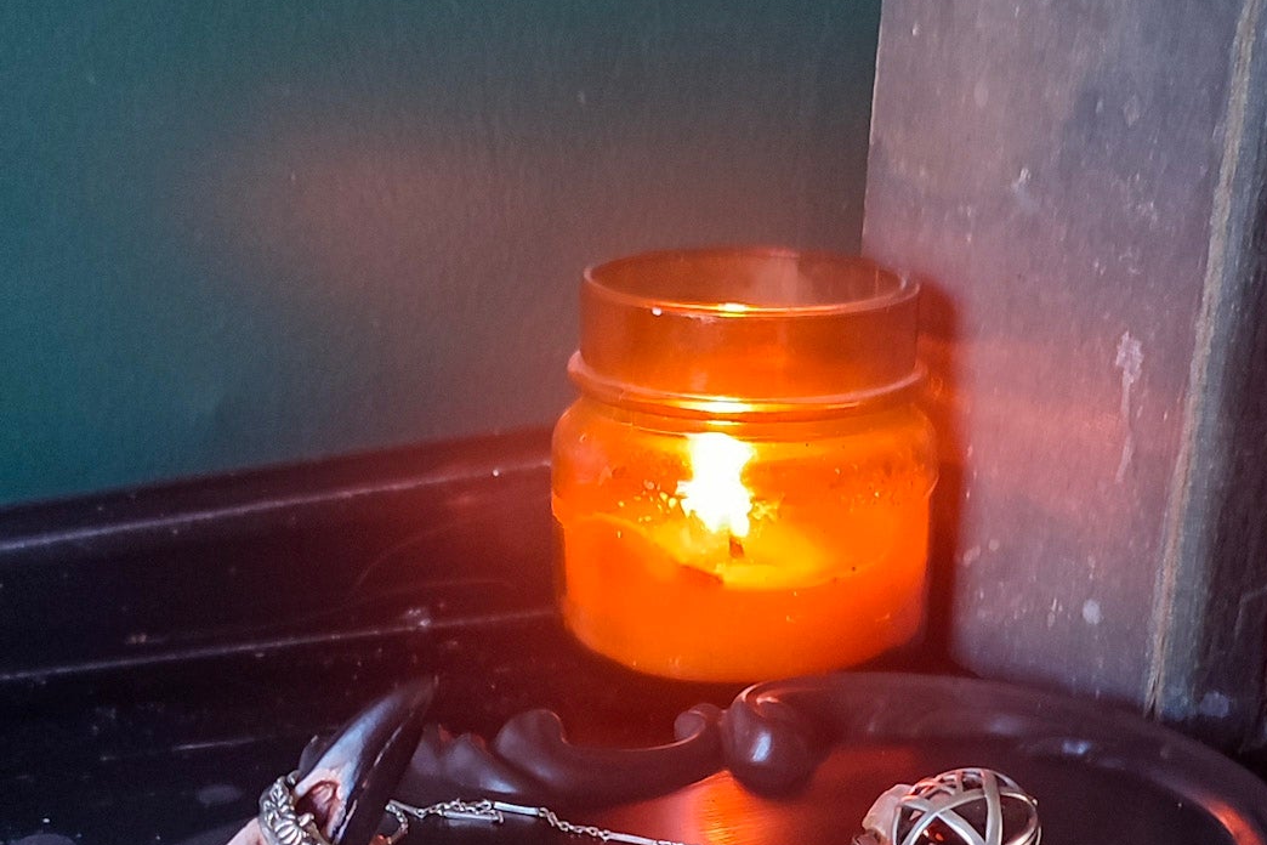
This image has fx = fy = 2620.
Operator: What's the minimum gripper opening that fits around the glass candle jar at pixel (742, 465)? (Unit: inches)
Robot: 3.0 in
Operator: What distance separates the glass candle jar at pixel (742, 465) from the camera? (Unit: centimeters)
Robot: 52.6 cm
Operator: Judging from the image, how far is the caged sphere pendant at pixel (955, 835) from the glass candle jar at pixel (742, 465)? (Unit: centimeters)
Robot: 10.6 cm
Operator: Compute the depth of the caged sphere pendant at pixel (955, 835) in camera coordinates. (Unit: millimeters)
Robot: 451 mm
